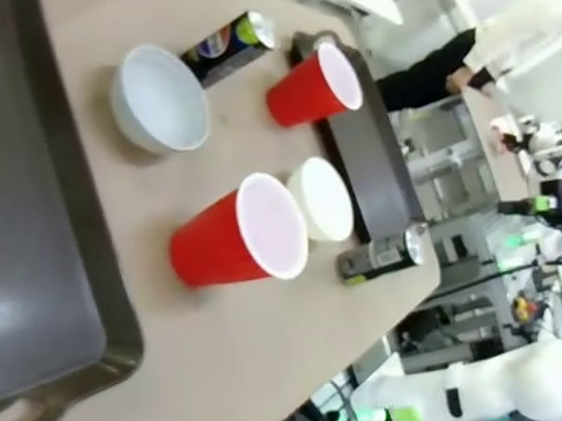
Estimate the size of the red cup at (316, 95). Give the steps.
Real size ≈ 13.3 cm
Endpoints: (282, 125), (352, 65)
Size in pixels = sqrt((352 - 282)^2 + (125 - 65)^2) = 92 px
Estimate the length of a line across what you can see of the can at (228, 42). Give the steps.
Real size ≈ 4.7 cm
Endpoints: (220, 28), (242, 65)
Size in pixels = sqrt((242 - 220)^2 + (65 - 28)^2) = 43 px
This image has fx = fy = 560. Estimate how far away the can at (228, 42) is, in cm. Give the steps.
Depth = focal length * real size / size in pixels = 560 * 4.7 / 43 = 61.2 cm
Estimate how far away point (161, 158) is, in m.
0.570
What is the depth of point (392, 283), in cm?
90.5
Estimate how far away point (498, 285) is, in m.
2.268
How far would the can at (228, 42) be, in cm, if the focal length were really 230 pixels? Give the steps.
Depth = focal length * real size / size in pixels = 230 * 4.7 / 43 = 25.1 cm
